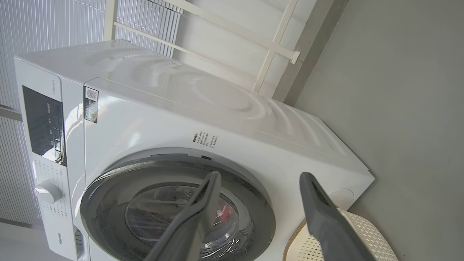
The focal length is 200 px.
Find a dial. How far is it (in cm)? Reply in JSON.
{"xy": [45, 191], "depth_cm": 45.8}
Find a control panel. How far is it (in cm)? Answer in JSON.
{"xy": [43, 121], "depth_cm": 37.9}
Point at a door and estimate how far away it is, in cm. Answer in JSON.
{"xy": [258, 227], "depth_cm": 52.2}
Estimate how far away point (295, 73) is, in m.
1.033
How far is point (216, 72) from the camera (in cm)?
113.4
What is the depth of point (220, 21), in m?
0.971
